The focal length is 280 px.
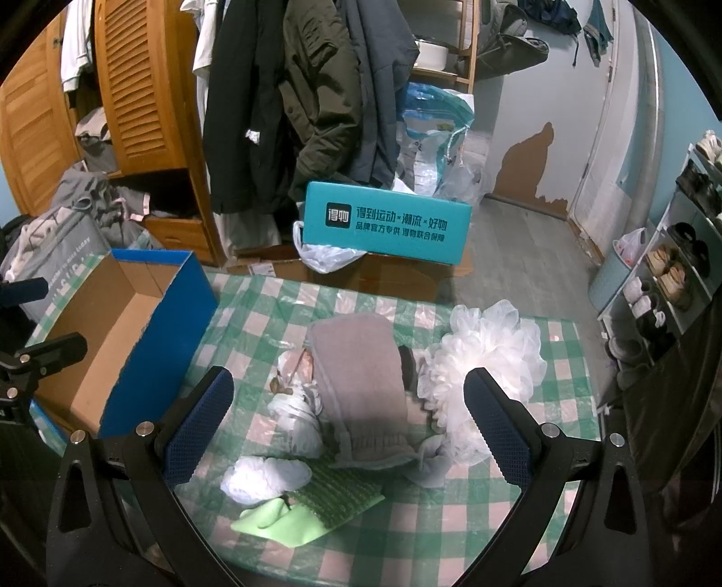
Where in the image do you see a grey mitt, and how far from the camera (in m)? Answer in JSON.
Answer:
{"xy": [361, 379], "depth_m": 0.293}

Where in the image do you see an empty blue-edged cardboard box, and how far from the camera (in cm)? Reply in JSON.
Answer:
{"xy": [136, 325], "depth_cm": 38.4}

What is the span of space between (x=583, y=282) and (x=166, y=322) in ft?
5.094

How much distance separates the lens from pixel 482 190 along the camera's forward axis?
56.4 cm

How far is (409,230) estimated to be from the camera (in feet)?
1.801

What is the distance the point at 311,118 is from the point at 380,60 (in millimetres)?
236

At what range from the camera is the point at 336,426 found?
0.266 m

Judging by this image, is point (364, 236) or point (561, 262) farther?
point (561, 262)

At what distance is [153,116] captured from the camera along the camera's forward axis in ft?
1.816

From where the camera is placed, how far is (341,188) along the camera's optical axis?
1.728 ft

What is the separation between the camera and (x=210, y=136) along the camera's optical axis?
1.754ft

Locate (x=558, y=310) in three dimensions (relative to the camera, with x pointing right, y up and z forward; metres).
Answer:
(0.849, -0.074, 0.898)

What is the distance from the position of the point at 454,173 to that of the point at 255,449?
60.4 centimetres

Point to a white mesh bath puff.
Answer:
[492, 357]

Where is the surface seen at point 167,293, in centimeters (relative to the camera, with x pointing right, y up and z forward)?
(-22.0, -0.2, 28.5)

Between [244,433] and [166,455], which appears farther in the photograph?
[244,433]

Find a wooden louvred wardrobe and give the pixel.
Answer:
(136, 90)

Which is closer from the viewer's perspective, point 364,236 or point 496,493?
point 496,493

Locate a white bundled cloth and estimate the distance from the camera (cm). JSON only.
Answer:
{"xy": [266, 479], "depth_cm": 21.6}

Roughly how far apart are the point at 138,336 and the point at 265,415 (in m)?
0.277

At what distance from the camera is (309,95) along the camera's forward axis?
53.1 centimetres

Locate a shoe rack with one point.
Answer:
(677, 262)

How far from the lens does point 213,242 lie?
36.15 inches
